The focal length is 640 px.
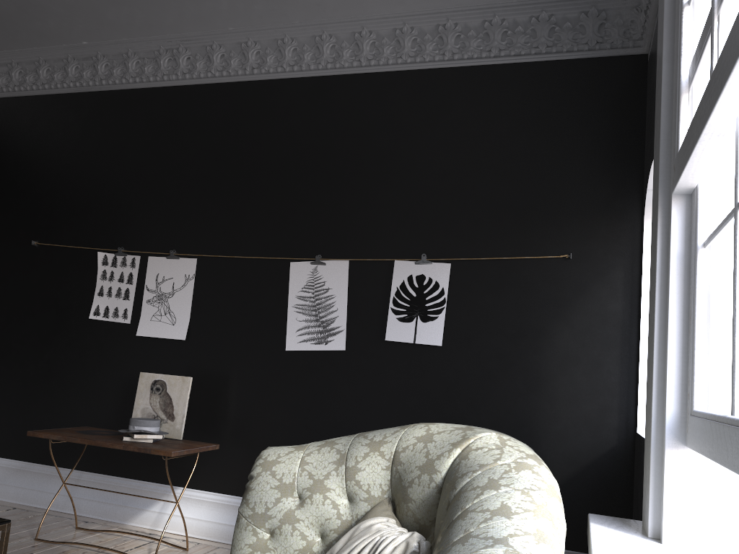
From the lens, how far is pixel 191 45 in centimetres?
525

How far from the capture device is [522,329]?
4.19m

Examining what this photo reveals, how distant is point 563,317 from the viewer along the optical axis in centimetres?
412

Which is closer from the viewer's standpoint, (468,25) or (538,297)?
(538,297)

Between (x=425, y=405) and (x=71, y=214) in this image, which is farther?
(x=71, y=214)

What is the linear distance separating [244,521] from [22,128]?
15.8 ft

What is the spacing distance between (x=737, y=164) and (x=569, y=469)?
2.97 metres

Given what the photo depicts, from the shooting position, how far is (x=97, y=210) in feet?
17.7

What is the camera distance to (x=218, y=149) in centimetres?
512

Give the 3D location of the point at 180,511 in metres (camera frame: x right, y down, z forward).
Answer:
(-1.24, 1.46, 4.22)

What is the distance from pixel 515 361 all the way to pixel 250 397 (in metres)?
1.94

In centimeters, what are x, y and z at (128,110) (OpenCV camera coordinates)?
(-206, -153, 546)

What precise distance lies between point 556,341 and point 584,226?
774 mm

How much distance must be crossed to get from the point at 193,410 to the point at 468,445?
10.3 feet

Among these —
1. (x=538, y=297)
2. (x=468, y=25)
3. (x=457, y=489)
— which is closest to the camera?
(x=457, y=489)

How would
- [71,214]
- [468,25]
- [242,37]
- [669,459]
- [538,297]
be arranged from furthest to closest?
[71,214], [242,37], [468,25], [538,297], [669,459]

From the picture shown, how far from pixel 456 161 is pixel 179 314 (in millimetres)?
2424

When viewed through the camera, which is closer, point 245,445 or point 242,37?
point 245,445

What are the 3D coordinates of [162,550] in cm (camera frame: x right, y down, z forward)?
(-139, 175, 429)

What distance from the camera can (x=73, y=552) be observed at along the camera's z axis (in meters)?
4.09

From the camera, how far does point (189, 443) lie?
4.38m

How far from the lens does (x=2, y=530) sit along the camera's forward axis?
2.66m

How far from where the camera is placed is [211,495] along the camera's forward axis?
4696mm
